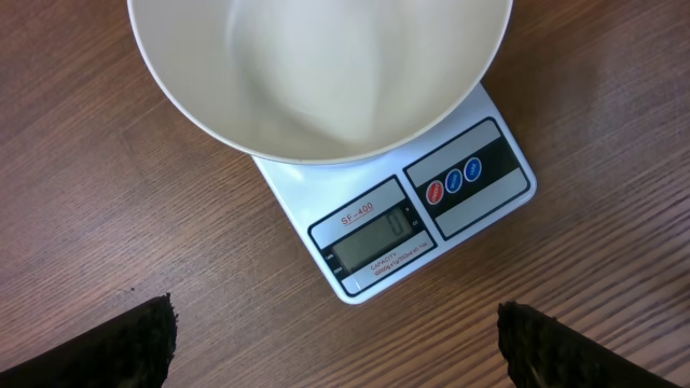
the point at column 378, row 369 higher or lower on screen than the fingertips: lower
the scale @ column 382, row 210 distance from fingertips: 0.137 m
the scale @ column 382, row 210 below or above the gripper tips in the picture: above
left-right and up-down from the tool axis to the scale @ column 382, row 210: right by 0.025 m, down by 0.037 m
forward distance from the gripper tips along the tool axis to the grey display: 0.125 m
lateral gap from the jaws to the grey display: right by 0.030 m
